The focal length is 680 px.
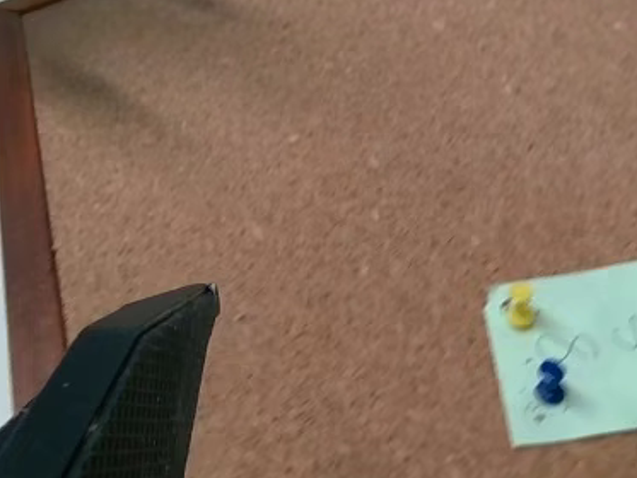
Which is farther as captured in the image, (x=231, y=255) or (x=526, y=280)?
(x=231, y=255)

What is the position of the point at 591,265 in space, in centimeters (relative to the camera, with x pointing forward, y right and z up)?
(19.7, 8.3, -0.8)

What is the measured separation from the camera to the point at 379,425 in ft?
0.592

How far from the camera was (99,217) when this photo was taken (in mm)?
256

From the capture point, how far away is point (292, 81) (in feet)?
0.932

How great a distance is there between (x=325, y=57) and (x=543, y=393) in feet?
0.582

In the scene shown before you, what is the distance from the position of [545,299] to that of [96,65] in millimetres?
238

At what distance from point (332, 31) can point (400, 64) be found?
0.138 ft

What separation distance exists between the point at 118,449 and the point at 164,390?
0.53 inches

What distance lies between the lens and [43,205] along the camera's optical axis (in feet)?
0.877

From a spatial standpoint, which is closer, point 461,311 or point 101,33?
point 461,311

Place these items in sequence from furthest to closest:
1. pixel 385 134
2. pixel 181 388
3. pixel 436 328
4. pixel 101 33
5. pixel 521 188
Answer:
pixel 101 33
pixel 385 134
pixel 521 188
pixel 436 328
pixel 181 388

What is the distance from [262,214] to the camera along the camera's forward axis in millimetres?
240

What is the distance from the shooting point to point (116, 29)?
0.341 m

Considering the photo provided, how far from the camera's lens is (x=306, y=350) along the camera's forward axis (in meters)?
0.201

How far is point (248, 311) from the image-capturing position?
214 mm

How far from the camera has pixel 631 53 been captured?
0.251 metres

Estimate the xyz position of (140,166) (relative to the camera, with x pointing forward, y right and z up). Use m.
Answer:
(0.270, -0.069, 0.029)

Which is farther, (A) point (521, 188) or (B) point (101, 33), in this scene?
(B) point (101, 33)

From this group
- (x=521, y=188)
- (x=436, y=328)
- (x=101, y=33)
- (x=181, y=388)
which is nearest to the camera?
(x=181, y=388)

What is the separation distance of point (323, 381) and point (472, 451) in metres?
0.047

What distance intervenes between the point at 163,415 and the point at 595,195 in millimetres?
175

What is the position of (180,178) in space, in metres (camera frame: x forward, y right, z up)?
(0.261, -0.052, 0.023)
